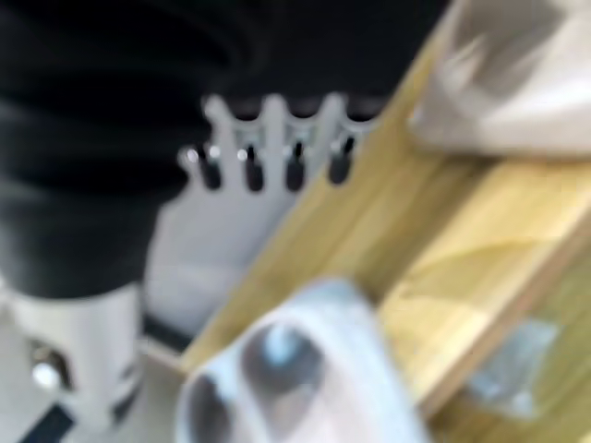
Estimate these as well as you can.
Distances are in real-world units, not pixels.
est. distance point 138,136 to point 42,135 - 1.6 cm
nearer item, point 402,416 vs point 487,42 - point 402,416
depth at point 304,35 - 6.5 cm
